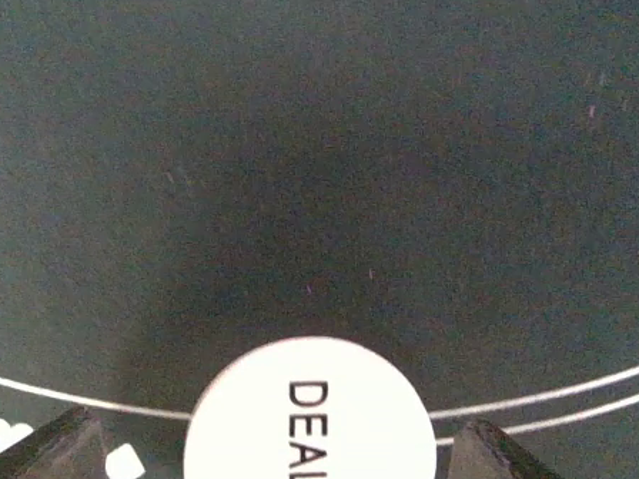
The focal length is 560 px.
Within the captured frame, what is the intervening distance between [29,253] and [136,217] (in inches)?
0.79

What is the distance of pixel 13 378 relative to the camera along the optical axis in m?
0.097

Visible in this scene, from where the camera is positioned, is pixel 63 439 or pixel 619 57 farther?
pixel 619 57

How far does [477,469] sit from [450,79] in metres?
0.063

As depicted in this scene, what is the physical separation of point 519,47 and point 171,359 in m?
0.083

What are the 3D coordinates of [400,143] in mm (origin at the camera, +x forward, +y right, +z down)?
(99, 14, -17)

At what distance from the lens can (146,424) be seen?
0.333 feet

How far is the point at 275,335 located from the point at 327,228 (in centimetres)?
2.2

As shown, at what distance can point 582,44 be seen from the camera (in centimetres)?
10.0

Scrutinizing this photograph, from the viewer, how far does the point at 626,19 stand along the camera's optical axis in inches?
3.96

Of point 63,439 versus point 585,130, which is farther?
point 585,130

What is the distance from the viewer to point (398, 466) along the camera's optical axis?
3.99 inches

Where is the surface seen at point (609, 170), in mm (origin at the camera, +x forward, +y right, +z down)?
(105, 52, -12)

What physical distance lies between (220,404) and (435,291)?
4.4 centimetres

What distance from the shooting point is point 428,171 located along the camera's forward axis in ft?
0.330

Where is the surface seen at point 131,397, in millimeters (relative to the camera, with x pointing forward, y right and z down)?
(100, -35, 29)

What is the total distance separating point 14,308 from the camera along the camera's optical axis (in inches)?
3.76

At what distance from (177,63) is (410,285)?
0.056 meters

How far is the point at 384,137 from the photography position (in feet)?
0.324

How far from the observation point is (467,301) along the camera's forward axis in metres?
0.105
